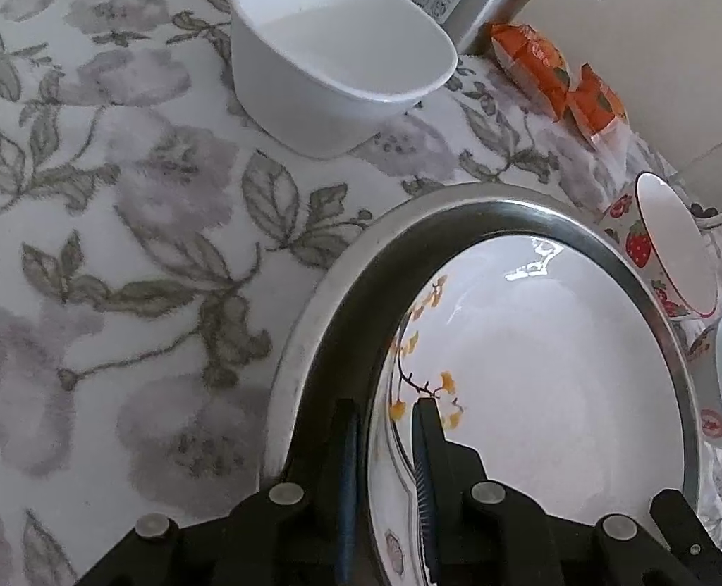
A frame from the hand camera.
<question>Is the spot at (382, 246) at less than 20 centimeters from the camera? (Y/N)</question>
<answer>Y</answer>
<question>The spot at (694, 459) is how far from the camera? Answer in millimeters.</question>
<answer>170 millimeters</answer>
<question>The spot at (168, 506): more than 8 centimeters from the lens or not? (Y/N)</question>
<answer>Y</answer>
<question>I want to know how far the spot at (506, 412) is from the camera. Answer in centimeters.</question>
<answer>16 centimeters</answer>
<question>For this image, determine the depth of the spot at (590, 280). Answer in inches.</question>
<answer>7 inches</answer>
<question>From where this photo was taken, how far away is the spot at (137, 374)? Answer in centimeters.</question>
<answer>15 centimeters</answer>
